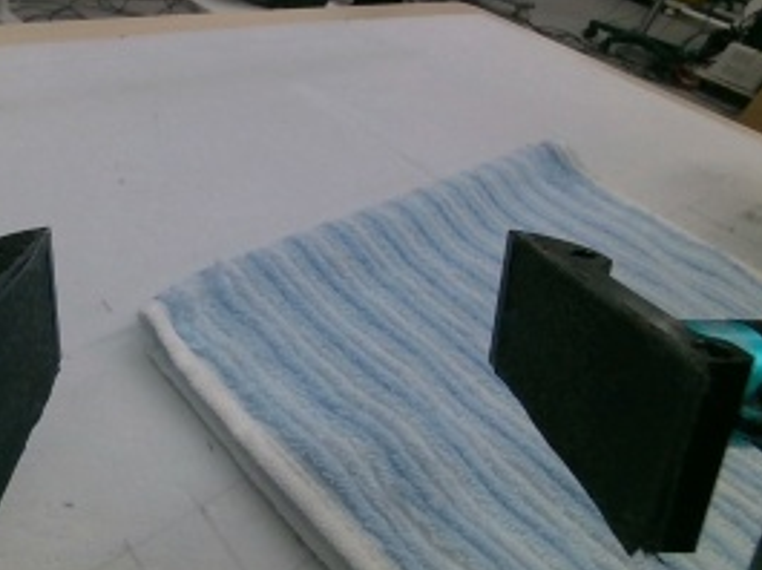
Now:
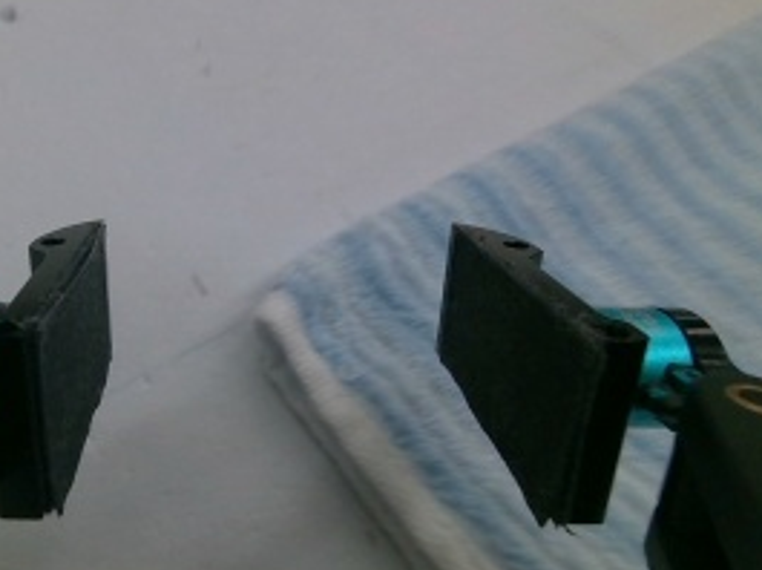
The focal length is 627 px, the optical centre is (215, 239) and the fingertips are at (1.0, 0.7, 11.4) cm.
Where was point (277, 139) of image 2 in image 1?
[164, 217]
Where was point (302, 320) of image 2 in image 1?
[171, 318]
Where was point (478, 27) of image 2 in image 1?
[317, 152]
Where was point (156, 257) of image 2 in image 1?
[78, 289]
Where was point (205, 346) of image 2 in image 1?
[109, 340]
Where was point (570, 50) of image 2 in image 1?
[381, 167]
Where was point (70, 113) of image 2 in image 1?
[23, 205]
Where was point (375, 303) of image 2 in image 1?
[220, 310]
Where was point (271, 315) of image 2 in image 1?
[149, 312]
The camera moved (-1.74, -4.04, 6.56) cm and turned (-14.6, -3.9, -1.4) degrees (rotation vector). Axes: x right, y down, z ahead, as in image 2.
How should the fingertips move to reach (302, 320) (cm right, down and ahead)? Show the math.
Match in image 1: (171, 318)
Lens distortion: small
Corrected for the turn = (171, 318) rotated by (14.6, 3.9, 1.4) degrees = (214, 157)
Parallax in y = 157 - 320 = -163 px
Pixels from centre = 157 - 239 = -82 px
Depth = (focal length · move down - pixels from centre · move ahead) / parallax = (627 · (-4.04) - (-82) · 6.56) / (-163) = (-2533.08 - (-537.92)) / (-163) = -1995.16 / (-163) = 12.2 cm
Right of the camera = (x - centre x) · depth / focal length = (302 - 215) · 12.2 / 627 = 1.7 cm
Down from the camera = (y - centre y) · depth / focal length = (320 - 239) · 12.2 / 627 = 1.6 cm
From the fingertips = (right, down, depth) - fingertips = (1.7, 1.6, 12.2) - (1.0, 0.7, 11.4) = (0.7, 0.9, 0.8) cm
Between the fingers? maybe
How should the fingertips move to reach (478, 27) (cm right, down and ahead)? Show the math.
Match in image 1: (317, 152)
Lens distortion: small
Corrected for the turn = (317, 152) rotated by (14.6, 3.9, 1.4) degrees = (375, -20)
Parallax in x = 375 - 478 = -103 px
Pixels from centre = 375 - 215 = 160 px
Depth = (focal length · move right - pixels from centre · move ahead) / parallax = (627 · (-1.74) - 160 · 6.56) / (-103) = (-1090.98 - 1049.6) / (-103) = -2140.58 / (-103) = 20.8 cm
Right of the camera = (x - centre x) · depth / focal length = (478 - 215) · 20.8 / 627 = 8.7 cm
Down from the camera = (y - centre y) · depth / focal length = (27 - 239) · 20.8 / 627 = -7.0 cm
From the fingertips = (right, down, depth) - fingertips = (8.7, -7.0, 20.8) - (1.0, 0.7, 11.4) = (7.7, -7.7, 9.4) cm
Between the fingers? no
